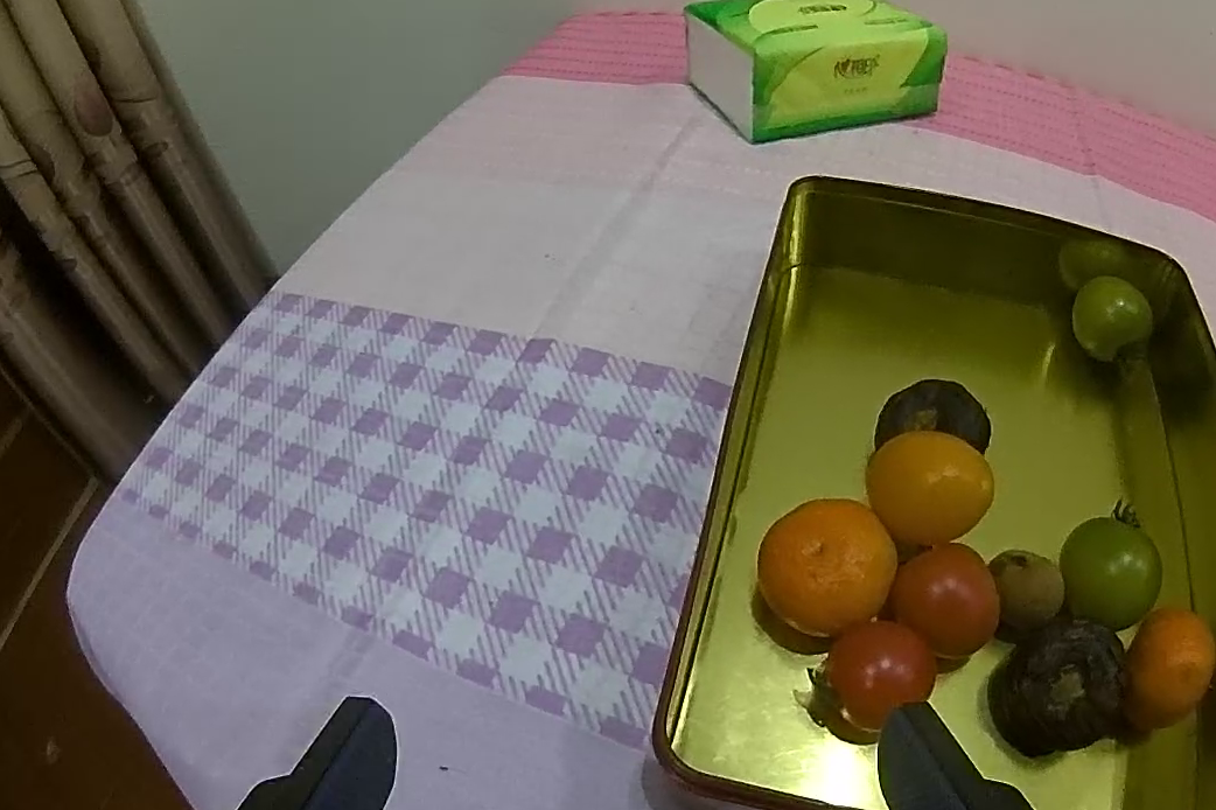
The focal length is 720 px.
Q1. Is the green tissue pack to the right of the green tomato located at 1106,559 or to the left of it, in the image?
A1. left

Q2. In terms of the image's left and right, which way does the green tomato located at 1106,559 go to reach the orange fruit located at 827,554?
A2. left

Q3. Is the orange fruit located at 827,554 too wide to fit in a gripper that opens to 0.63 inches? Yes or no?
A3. yes

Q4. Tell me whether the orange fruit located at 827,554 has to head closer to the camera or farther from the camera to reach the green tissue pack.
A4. farther

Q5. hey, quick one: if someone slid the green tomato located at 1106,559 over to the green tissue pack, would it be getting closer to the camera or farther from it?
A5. farther

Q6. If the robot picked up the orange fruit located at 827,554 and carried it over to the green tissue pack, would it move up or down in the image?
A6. up

